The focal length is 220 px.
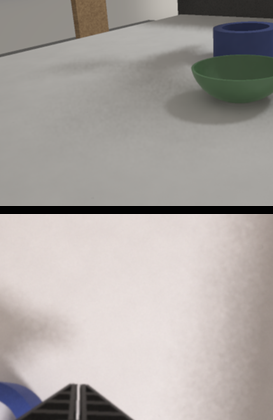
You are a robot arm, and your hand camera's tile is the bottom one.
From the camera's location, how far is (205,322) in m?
0.27

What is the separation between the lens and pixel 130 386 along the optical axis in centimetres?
23.6

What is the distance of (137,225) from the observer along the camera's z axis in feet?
0.99

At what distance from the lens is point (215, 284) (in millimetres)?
287

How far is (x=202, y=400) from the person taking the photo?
0.24 m

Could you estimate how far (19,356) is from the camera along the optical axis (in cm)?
22.6

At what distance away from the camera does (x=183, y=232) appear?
306 millimetres

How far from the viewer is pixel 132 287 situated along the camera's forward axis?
0.27 metres

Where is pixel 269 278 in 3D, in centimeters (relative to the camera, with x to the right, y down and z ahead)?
(14.1, -4.2, 29.8)

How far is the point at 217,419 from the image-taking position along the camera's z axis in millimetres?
239
